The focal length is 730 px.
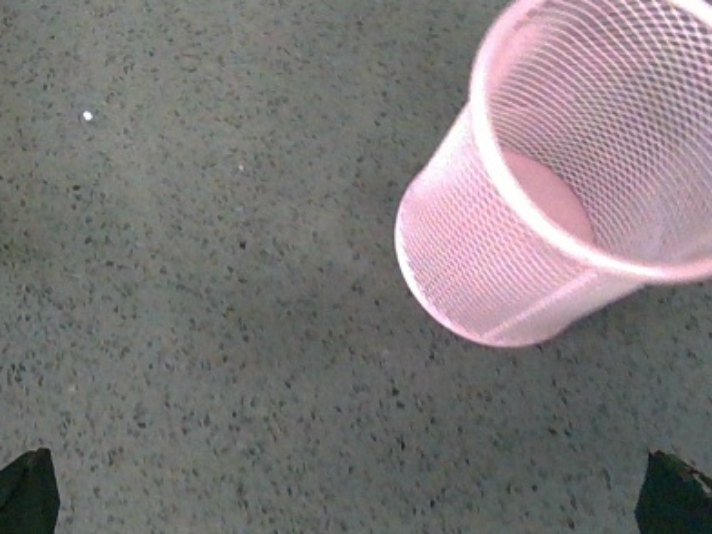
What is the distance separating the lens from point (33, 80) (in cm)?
27.3

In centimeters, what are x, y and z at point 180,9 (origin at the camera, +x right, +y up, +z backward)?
(-7.2, 10.4, -29.7)

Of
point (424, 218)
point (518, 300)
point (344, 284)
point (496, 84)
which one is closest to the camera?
point (496, 84)

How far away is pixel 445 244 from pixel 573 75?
65 mm

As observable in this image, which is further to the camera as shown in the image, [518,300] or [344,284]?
[344,284]

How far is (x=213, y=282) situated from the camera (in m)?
0.26

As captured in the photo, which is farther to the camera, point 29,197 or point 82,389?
point 29,197

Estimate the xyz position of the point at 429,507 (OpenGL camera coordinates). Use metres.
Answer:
(0.025, -0.082, -0.244)

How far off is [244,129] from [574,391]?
0.16m

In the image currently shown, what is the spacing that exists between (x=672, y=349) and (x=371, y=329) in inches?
4.57

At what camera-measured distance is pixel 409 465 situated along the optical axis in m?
0.25

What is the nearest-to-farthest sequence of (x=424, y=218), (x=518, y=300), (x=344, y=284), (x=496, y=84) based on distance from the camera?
(x=496, y=84), (x=518, y=300), (x=424, y=218), (x=344, y=284)

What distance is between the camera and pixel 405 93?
0.995 ft

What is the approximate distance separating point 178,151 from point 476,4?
0.15 m

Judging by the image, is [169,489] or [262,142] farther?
[262,142]

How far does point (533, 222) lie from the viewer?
0.595 ft

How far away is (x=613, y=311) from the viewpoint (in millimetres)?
286

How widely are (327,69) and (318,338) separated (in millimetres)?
113

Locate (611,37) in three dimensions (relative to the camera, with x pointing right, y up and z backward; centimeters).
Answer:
(7.3, 6.6, -22.4)

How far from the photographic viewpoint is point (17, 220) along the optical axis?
0.25m

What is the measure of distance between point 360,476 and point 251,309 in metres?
0.07

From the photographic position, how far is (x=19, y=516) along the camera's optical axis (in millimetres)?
81

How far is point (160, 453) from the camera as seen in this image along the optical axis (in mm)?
232
